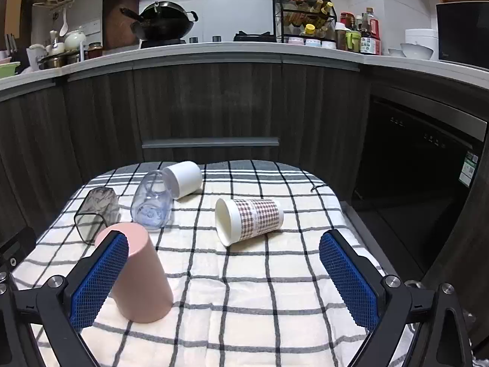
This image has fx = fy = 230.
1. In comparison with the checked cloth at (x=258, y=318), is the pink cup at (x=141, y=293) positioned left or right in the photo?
left
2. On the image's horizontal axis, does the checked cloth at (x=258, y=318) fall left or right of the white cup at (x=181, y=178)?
right
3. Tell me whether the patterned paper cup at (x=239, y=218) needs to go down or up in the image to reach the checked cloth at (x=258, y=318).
down
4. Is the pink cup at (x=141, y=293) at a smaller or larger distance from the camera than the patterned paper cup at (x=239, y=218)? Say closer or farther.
closer
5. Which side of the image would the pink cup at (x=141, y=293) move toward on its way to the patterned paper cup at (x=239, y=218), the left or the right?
right
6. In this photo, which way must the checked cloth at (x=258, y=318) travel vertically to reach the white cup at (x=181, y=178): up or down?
up
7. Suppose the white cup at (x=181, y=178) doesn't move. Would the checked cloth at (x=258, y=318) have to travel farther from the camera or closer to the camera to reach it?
farther
